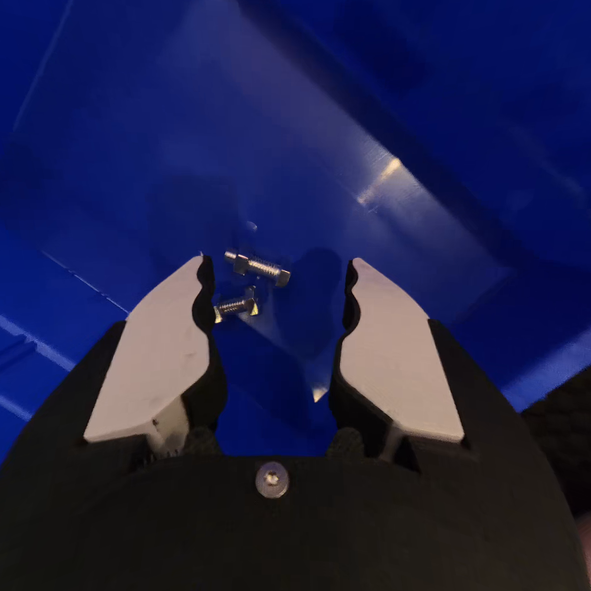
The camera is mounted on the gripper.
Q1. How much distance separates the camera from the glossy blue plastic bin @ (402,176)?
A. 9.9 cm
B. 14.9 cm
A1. B

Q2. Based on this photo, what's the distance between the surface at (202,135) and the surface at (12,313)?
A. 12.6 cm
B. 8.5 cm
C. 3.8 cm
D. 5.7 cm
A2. A

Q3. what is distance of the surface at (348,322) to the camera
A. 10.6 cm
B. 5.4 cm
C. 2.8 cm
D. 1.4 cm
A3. A

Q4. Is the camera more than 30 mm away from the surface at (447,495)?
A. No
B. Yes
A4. B

